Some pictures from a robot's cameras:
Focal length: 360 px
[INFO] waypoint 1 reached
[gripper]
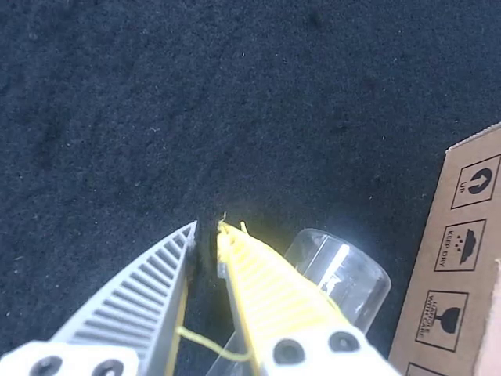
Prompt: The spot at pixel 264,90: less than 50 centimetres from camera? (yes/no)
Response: Yes

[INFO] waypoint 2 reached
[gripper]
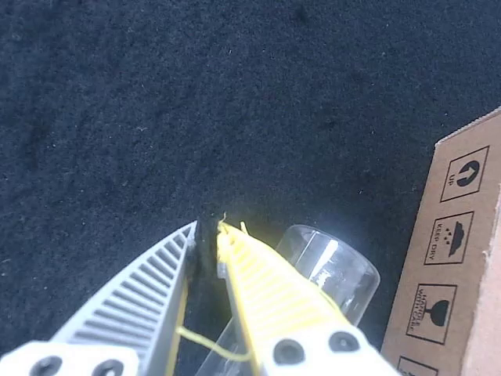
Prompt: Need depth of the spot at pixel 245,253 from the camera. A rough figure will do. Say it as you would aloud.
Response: Twelve centimetres

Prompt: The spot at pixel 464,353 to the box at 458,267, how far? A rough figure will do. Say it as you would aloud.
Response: Three centimetres

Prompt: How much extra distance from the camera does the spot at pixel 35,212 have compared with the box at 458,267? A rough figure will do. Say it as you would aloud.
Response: Two centimetres

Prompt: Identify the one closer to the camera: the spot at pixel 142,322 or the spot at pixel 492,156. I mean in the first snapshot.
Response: The spot at pixel 142,322

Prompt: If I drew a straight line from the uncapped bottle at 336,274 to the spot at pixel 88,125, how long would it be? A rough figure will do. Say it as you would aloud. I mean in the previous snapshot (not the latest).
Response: Thirteen centimetres

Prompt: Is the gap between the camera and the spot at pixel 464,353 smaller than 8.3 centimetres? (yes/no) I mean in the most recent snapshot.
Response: No

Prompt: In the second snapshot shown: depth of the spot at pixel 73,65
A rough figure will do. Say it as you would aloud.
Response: Seventeen centimetres

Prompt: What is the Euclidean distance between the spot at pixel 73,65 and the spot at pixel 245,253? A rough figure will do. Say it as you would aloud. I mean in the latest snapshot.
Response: Thirteen centimetres

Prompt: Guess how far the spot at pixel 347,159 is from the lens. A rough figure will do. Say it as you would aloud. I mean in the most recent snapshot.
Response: Eighteen centimetres

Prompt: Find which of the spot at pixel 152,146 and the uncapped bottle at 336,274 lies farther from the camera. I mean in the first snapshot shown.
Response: The spot at pixel 152,146

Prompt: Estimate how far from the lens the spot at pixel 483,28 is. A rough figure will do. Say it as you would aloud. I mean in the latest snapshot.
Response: Twenty-three centimetres

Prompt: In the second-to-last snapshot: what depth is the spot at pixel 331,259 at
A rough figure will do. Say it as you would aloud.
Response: Thirteen centimetres

